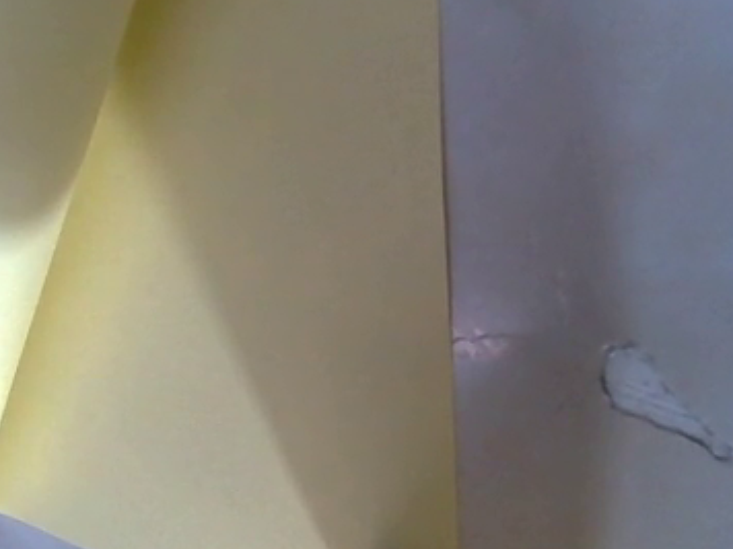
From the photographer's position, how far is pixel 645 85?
0.199 ft

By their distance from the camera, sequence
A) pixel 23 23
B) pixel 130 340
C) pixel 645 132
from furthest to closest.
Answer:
pixel 130 340, pixel 23 23, pixel 645 132

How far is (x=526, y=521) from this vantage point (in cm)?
7.8

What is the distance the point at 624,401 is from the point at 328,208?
0.033 metres

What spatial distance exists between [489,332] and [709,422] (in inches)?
0.79

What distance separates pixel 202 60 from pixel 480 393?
44 millimetres

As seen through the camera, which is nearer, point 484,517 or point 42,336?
point 484,517

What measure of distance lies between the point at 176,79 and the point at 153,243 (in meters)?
0.020

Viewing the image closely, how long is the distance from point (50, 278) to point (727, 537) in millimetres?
87

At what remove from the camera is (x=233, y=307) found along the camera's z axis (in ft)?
0.301

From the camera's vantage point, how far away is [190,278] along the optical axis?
0.308 feet

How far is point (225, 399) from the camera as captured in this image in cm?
9.7

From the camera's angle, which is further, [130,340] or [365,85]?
[130,340]

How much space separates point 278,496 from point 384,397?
0.023 m

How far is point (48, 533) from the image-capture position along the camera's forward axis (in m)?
0.133

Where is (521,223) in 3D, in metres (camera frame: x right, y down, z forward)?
(0.013, -0.004, 0.069)

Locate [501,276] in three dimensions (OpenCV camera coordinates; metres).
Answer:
(0.012, 0.000, 0.072)

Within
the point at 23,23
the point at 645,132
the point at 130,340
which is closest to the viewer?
the point at 645,132

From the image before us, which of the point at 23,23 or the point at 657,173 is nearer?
the point at 657,173

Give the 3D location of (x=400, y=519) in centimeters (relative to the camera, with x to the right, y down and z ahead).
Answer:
(0.4, 2.7, 8.7)

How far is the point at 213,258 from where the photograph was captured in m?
0.091

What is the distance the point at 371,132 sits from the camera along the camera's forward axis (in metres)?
0.075

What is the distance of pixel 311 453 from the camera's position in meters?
0.091
